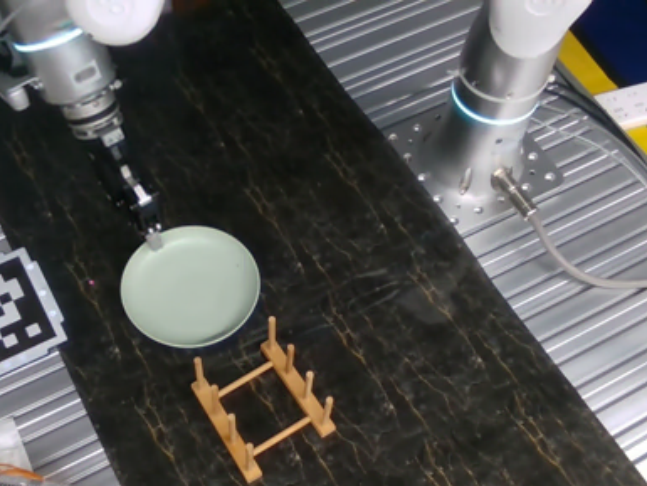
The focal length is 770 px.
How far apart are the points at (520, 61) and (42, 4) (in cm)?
57.5
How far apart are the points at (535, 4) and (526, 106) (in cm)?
18.7
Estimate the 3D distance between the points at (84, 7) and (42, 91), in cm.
20.8
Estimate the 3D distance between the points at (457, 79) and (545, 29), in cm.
16.8
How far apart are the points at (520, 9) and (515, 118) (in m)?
0.199
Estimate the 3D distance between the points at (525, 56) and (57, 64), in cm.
56.8
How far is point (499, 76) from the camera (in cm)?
100.3
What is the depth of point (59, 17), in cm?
87.7
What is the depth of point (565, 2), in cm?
88.7
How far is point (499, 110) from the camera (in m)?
1.053
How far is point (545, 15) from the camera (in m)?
0.905
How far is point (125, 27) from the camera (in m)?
0.779
